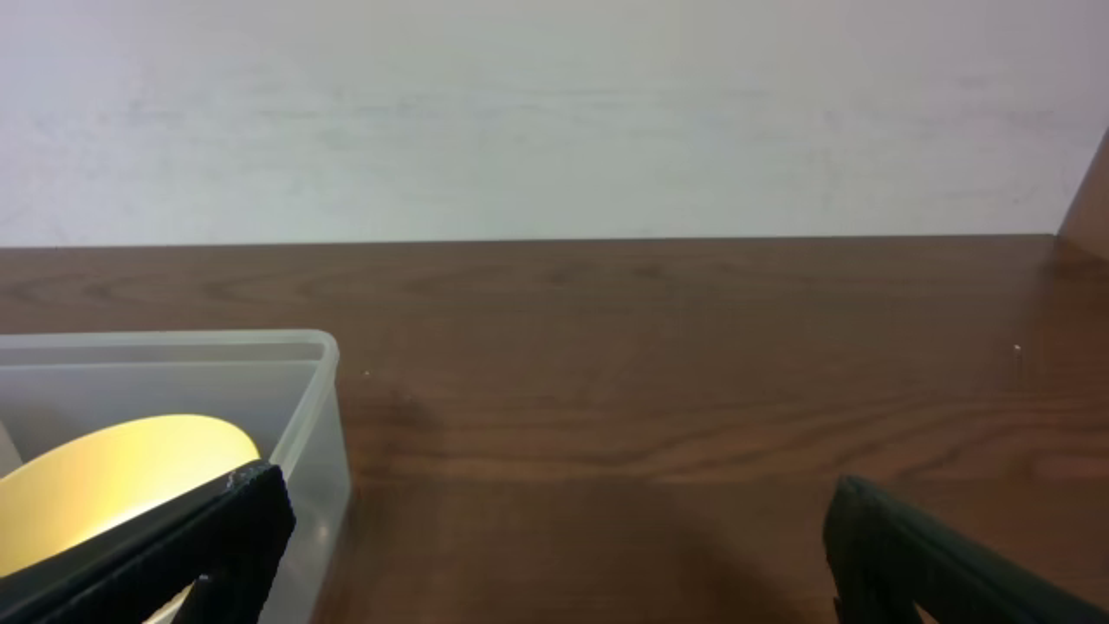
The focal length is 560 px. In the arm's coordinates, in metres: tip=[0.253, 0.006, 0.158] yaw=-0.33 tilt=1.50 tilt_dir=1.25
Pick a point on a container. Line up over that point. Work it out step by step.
Container: at (87, 382)
Where the gripper would land: below the picture
Offset right in the picture ≈ -0.241 m
Offset up in the picture ≈ 0.162 m
Picture right, in the arm's axes = (cos(yaw), sin(yaw)) = (cos(-0.33), sin(-0.33)) = (0.946, -0.324)
Picture up, in the arm's axes = (-sin(yaw), cos(yaw)) = (0.324, 0.946)
Move = offset right · picture right + offset up · picture up = -0.241 · (0.946, -0.324) + 0.162 · (0.324, 0.946) = (-0.175, 0.231) m
New position = tip + move = (0.253, 0.006) + (-0.175, 0.231) = (0.078, 0.237) m
Length of the move = √((-0.175)² + 0.231²) = 0.290 m
Already lined up (within 0.02 m)? 0.290 ≥ 0.02, so no
